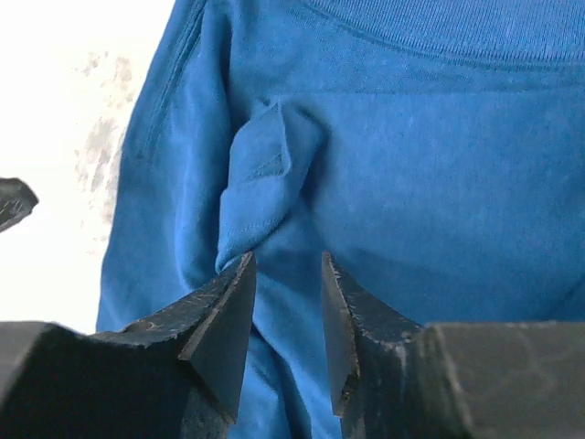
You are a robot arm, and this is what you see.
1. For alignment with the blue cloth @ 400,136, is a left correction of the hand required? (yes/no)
No
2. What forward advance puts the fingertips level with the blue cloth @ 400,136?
About 3.2 centimeters
